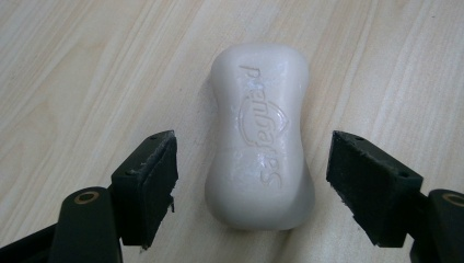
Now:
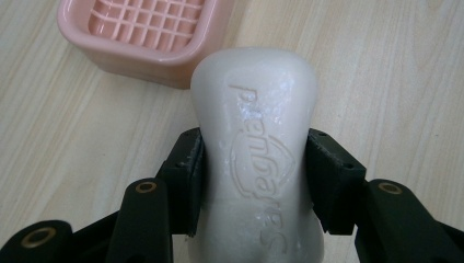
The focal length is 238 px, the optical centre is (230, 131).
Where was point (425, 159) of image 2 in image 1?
[420, 37]
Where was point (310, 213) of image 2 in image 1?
on the gripper
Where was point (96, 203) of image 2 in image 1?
[102, 61]
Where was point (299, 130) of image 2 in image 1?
moved
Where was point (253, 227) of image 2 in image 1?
moved
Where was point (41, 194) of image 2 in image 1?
[57, 52]
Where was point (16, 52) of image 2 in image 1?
out of view
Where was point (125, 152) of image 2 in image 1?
[133, 22]
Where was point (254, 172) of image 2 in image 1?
moved
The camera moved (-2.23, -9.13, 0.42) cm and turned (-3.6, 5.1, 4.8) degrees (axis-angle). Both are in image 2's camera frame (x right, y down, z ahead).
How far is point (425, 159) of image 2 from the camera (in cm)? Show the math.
In image 1: (420, 37)
Lens distortion: small
Without the rotation = (420, 37) rotated by (3.6, -5.1, -4.8) degrees = (384, 11)
Parallax in y = 11 − 159 = -148 px
Pixels from centre = 11 − 131 = -120 px
Depth = (focal length × move down − pixels from centre × move ahead) / parallax = (238 × (-9.13) − (-120) × 0.42) / (-148) = (-2172.94 − (-50.4)) / (-148) = -2122.54 / (-148) = 14.3 cm
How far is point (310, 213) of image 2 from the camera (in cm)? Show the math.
In image 1: it moves with the camera, so can't triangulate
Depth by eye ≈ 7.7 cm
